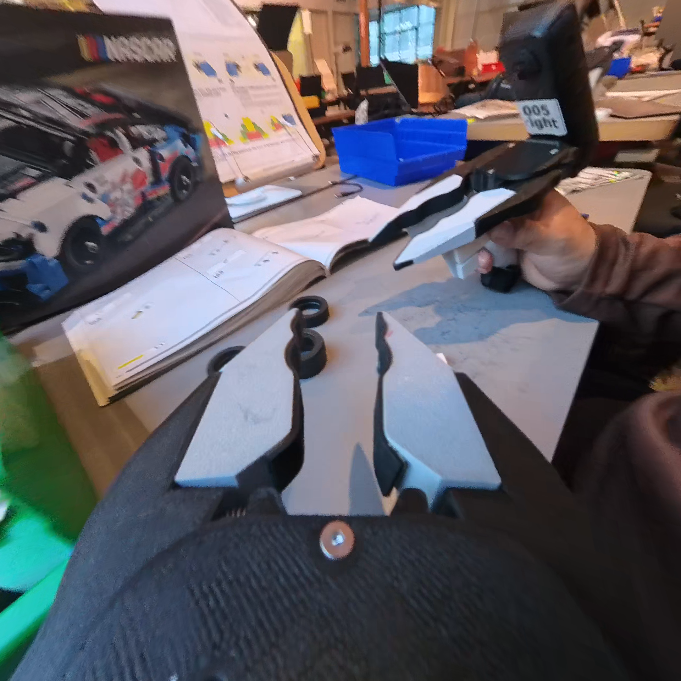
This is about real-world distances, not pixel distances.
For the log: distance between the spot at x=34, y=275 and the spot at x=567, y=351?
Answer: approx 0.558 m
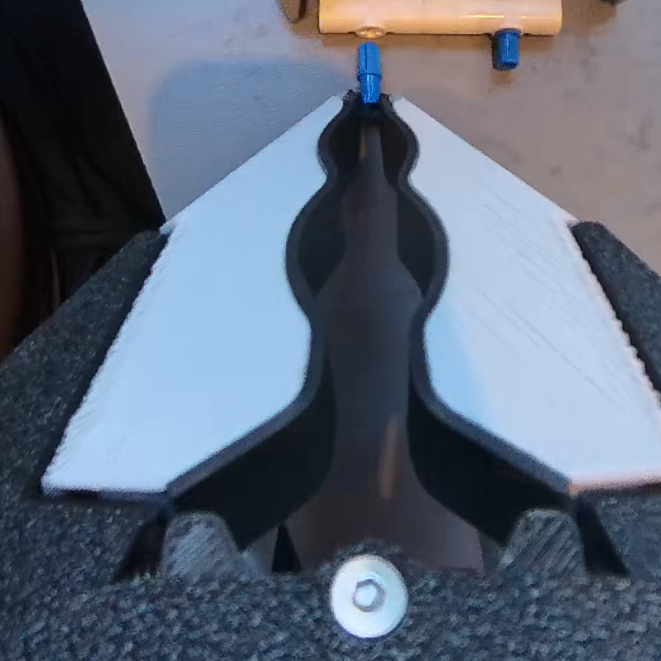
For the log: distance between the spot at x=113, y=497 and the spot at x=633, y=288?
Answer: approx 0.064 m
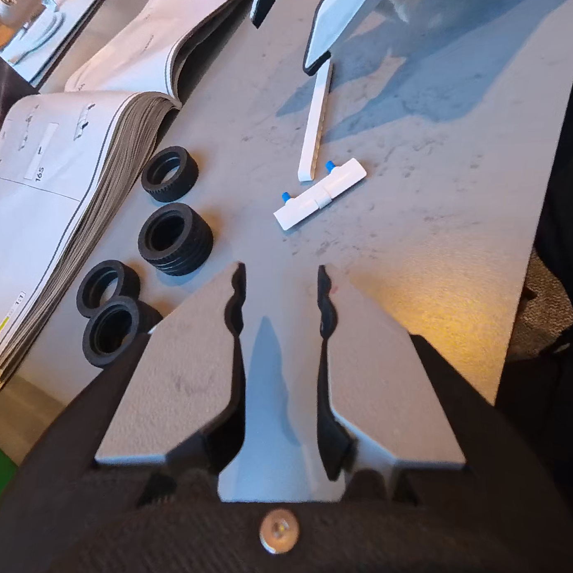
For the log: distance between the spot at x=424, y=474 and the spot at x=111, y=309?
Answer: approx 0.190 m
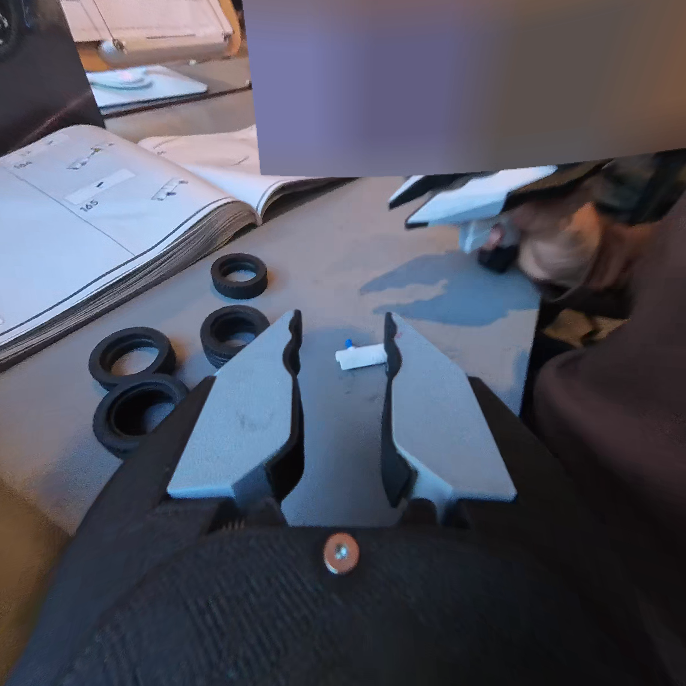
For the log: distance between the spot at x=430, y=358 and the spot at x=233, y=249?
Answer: approx 0.235 m
